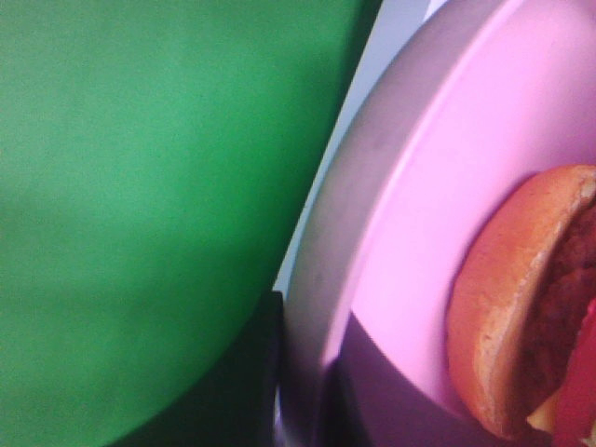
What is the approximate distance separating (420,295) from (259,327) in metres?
0.06

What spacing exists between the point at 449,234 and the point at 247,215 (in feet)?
0.31

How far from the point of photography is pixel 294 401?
3.45 inches

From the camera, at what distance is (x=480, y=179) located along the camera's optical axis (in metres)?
0.14

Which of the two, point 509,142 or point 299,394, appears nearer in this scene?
point 299,394

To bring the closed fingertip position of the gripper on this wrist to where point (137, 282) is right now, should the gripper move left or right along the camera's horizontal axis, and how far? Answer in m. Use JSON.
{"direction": "left", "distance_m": 0.062}

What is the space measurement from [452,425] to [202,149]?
14.4cm

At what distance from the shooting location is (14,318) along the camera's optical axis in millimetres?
153

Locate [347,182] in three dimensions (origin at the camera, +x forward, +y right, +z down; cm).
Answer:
(8.7, 0.9, -0.5)

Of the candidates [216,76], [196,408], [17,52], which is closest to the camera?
[196,408]

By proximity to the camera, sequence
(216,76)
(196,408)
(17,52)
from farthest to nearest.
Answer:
1. (216,76)
2. (17,52)
3. (196,408)

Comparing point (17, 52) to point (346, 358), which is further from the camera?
point (17, 52)

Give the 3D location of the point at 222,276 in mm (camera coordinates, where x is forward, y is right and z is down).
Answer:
(205, -33, 30)

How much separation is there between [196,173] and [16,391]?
0.10 meters

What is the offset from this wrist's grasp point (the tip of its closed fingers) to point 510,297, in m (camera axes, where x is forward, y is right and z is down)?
(0.016, 0.061, -0.005)

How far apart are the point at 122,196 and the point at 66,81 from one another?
0.04m

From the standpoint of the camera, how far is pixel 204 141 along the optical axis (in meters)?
0.18

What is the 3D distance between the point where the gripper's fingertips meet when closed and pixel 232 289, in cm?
9.5

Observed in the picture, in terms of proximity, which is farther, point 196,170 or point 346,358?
point 196,170

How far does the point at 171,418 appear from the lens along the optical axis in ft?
0.21

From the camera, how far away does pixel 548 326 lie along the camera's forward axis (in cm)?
13.6

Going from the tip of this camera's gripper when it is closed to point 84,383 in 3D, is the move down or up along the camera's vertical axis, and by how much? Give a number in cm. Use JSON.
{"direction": "down", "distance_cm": 3.4}

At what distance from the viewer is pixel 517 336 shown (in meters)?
0.14

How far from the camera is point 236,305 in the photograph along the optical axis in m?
0.21

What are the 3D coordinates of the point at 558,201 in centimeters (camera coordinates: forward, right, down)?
(14.6, 8.1, -0.2)

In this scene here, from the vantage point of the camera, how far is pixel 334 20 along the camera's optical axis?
0.21 m

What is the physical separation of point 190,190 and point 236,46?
0.198ft
